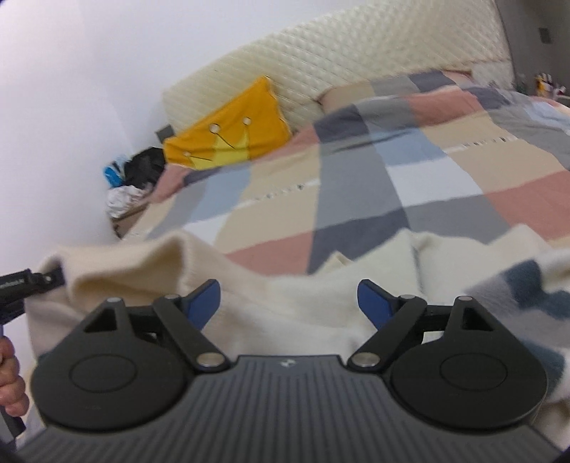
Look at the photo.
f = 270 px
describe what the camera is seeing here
A bed with a multicoloured patchwork cover, a yellow pillow and a quilted cream headboard, with cream fleecy fabric up close near two black gripper fingers.

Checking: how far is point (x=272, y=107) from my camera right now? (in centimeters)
105.0 cm

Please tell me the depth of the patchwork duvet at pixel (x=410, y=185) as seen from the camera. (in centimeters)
48.2 cm

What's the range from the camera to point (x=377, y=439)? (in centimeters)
3.3 cm

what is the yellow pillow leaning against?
the cream quilted headboard

